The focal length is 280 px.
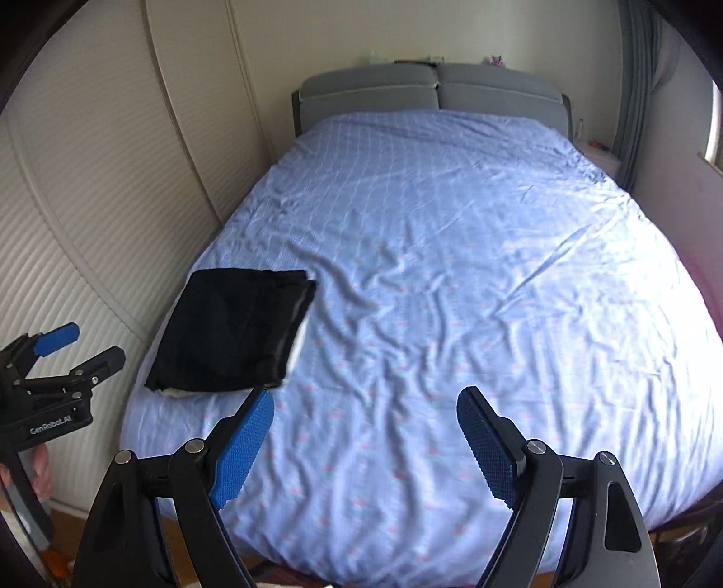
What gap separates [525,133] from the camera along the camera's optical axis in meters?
1.01

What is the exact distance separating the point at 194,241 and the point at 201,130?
0.67m

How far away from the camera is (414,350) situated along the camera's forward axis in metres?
0.45

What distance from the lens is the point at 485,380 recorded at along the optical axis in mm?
400

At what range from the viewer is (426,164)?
86.6cm

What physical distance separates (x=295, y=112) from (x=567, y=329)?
184.8 centimetres

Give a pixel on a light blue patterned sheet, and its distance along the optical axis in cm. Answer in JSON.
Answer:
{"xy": [429, 271], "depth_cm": 54.7}

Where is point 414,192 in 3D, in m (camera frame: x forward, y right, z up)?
(0.745, 0.141, 0.339)

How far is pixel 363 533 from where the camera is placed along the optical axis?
0.950ft

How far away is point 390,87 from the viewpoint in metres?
1.22

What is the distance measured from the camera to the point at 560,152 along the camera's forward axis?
0.93 m

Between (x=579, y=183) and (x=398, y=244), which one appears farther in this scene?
(x=579, y=183)

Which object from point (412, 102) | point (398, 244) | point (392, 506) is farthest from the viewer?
point (412, 102)

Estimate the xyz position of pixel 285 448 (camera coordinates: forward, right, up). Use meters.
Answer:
(0.373, -0.121, -0.210)

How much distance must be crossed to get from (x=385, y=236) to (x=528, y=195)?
0.50 metres

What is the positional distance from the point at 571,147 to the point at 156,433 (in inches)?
79.05

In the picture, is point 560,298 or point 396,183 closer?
point 560,298

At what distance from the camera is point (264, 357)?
39.2 centimetres
